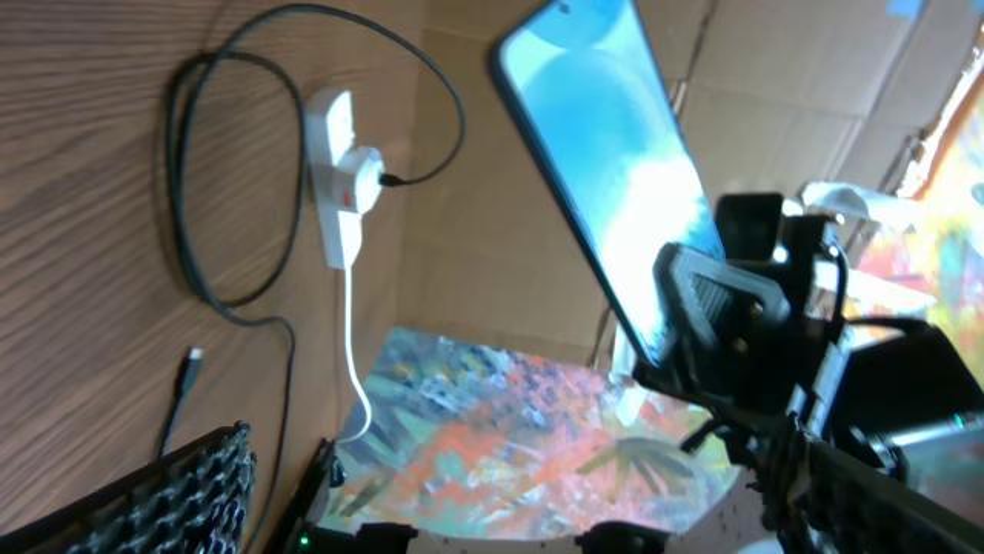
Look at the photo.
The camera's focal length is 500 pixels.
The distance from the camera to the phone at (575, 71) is 0.18 meters.
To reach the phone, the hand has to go right.
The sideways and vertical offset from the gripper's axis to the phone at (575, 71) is 0.03 meters to the right and 0.06 meters up.
